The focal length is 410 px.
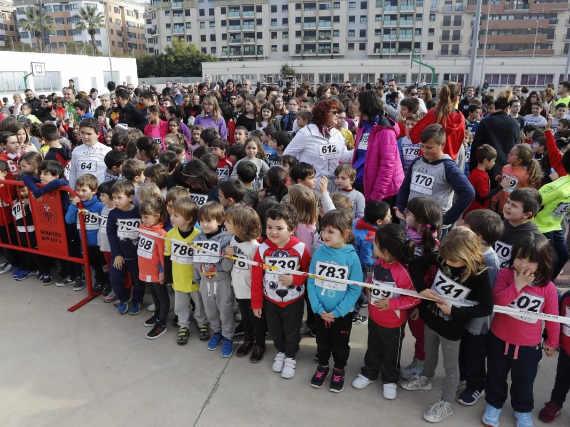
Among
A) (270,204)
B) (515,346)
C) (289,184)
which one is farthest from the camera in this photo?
(289,184)

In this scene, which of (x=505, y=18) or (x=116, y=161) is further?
(x=505, y=18)

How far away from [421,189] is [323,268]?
147 centimetres

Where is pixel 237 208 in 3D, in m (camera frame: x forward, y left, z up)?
(3.43, 0.40, 0.04)

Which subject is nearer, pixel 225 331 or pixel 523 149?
pixel 225 331

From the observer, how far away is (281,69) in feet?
192

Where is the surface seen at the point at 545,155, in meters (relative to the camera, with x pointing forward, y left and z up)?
(5.82, -3.69, 0.83)

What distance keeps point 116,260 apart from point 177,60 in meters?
66.5

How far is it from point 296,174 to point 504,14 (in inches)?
3103

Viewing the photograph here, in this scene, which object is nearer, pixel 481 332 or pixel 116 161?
pixel 481 332

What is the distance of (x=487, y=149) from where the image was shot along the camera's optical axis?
195 inches

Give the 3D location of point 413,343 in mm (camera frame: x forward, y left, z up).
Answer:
(3854, -1210, -1231)

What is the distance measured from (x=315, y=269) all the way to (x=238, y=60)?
7952 centimetres

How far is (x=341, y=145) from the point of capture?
5.25m

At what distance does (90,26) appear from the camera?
2779 inches

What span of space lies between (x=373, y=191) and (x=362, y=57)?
241 ft

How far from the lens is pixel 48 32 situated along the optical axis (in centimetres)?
7806

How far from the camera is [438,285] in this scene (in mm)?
2927

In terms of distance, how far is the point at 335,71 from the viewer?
59.1 m

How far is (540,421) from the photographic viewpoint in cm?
294

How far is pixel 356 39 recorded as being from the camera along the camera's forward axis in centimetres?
7143

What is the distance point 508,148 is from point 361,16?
2873 inches

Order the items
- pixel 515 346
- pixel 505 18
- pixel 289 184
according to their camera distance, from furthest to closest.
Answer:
pixel 505 18 > pixel 289 184 > pixel 515 346
